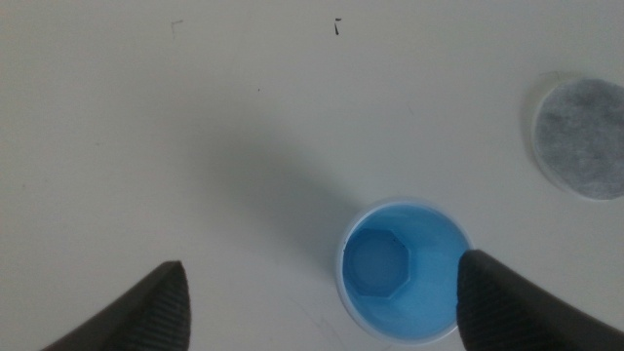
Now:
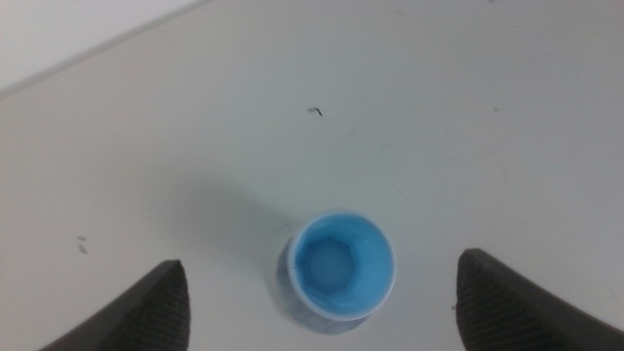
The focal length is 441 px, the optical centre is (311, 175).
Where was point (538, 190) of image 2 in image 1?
out of view
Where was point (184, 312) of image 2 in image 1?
on the gripper
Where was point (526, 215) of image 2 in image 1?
out of view
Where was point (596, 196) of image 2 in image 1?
out of view
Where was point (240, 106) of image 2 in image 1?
out of view
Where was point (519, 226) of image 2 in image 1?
out of view
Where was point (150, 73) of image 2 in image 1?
out of view
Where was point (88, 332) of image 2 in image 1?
on the gripper
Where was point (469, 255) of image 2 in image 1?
on the gripper
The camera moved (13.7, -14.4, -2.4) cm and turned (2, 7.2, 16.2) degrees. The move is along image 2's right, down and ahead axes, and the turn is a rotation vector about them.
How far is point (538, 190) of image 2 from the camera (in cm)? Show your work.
Same point in image 1: out of view, so can't triangulate
Estimated depth ≈ 42.2 cm
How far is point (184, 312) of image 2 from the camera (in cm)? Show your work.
Same point in image 1: it moves with the camera, so can't triangulate
Estimated depth ≈ 11.6 cm
